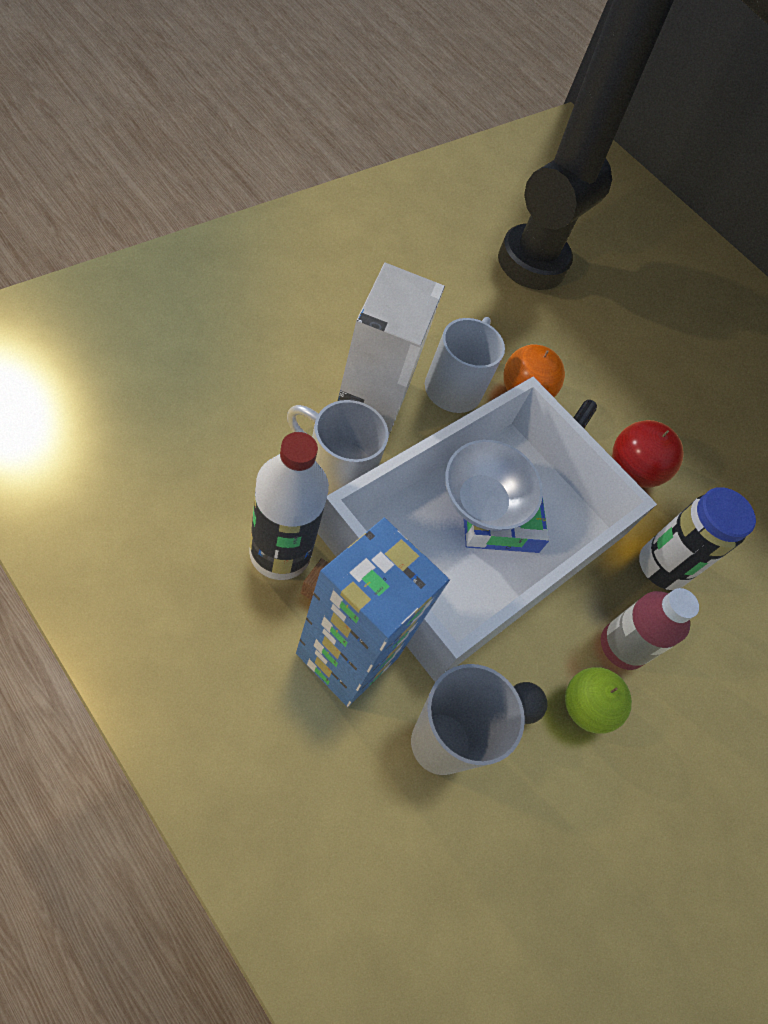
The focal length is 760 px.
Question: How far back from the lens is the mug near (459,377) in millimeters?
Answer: 866 mm

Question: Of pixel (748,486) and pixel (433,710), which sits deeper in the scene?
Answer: Pixel (748,486)

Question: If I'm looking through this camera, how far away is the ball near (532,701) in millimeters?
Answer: 717 mm

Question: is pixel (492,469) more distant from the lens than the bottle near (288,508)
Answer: Yes

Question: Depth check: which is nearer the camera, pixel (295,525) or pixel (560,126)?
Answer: Pixel (295,525)

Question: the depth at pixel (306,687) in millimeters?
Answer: 721 mm

